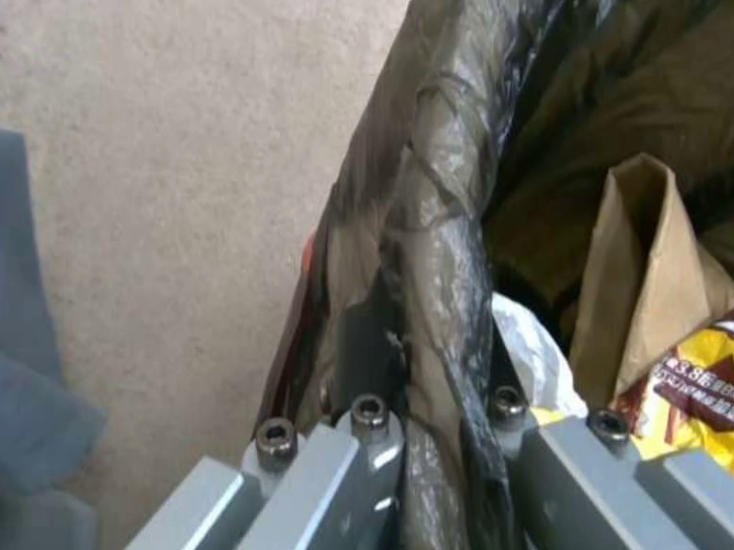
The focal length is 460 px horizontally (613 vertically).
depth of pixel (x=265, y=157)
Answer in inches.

The depth is 17.9 in.

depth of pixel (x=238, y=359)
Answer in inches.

The depth is 15.6 in.

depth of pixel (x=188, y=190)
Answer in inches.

The depth is 17.2 in.

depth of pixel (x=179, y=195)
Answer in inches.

The depth is 17.1 in.

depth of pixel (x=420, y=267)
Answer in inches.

The depth is 4.3 in.

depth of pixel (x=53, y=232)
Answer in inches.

The depth is 16.2 in.

